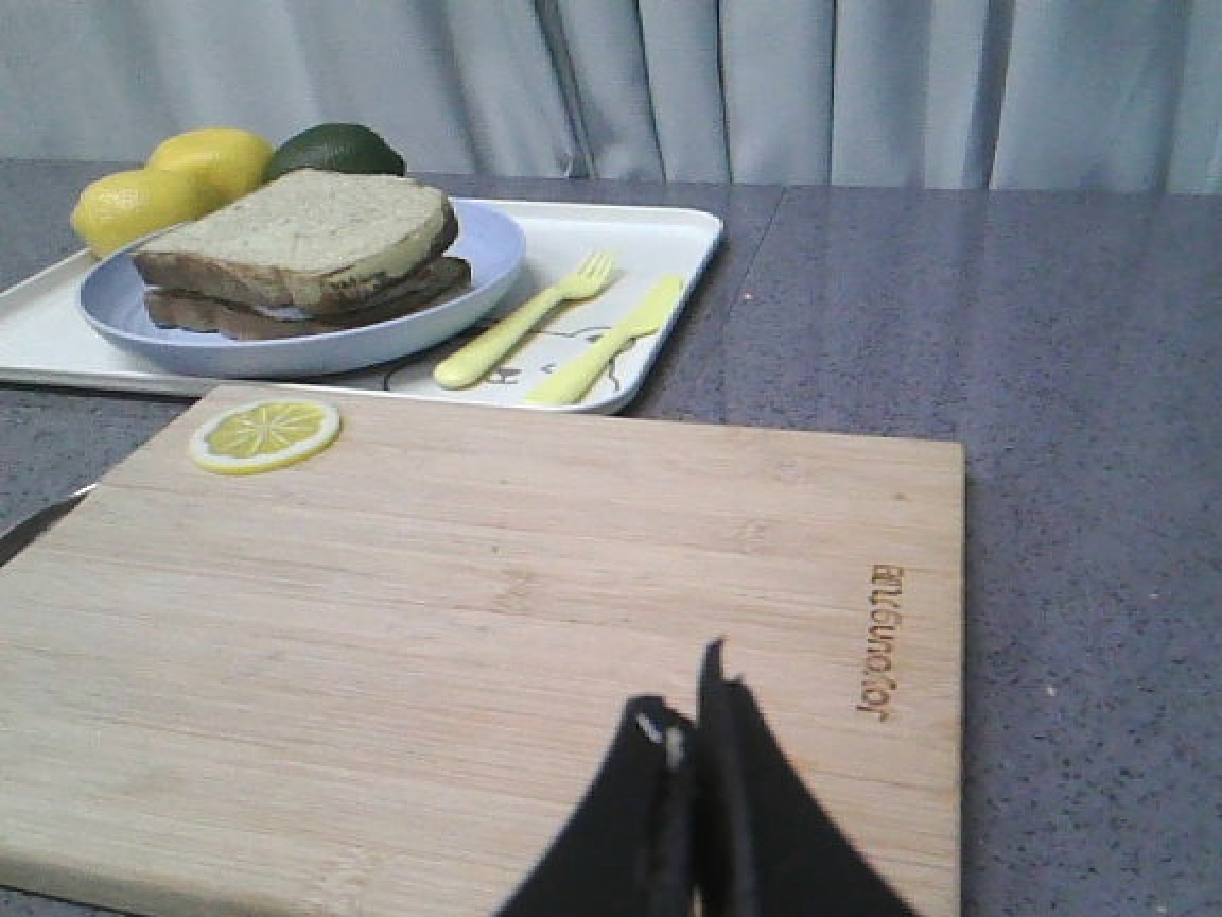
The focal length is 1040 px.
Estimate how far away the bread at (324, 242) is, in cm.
52.7
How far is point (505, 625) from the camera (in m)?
0.33
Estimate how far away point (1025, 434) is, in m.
0.44
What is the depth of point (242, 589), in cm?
34.9
